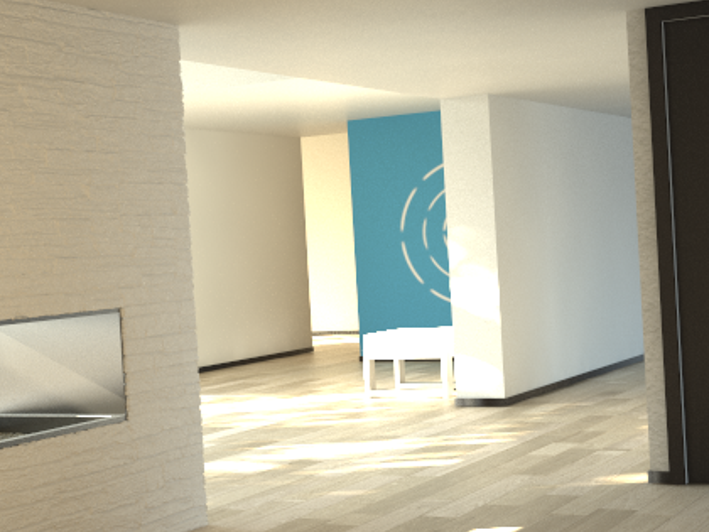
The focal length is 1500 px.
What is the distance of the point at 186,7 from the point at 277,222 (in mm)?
9454

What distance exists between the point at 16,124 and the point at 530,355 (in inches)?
225

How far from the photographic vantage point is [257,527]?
5.72 m

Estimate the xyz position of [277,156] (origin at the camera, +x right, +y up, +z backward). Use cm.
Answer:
(-77, 109, -1490)

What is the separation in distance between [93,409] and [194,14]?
1.52 m

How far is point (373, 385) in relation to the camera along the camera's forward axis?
10.5 meters

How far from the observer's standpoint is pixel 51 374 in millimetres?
5496

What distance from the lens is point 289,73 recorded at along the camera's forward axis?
25.1 feet

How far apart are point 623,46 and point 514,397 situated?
2831 millimetres

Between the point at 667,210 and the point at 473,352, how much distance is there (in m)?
3.42

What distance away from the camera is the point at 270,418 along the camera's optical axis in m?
9.49

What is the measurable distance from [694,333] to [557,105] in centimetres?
463

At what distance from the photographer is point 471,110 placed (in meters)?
9.54

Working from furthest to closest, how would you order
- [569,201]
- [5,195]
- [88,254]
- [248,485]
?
[569,201] > [248,485] > [88,254] > [5,195]

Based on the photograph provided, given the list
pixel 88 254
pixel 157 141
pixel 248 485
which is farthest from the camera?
pixel 248 485

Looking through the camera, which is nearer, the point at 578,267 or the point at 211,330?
the point at 578,267

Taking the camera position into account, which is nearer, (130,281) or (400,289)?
(130,281)

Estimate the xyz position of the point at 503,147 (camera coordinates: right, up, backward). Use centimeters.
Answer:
(94, 75, -971)

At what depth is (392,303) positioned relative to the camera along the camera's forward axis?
13.6m

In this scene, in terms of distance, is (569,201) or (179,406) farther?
(569,201)

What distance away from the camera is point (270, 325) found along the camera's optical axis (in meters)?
14.6

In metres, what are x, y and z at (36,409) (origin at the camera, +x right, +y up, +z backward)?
(-1.19, -0.54, -5.53)

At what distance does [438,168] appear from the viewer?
13.4 metres
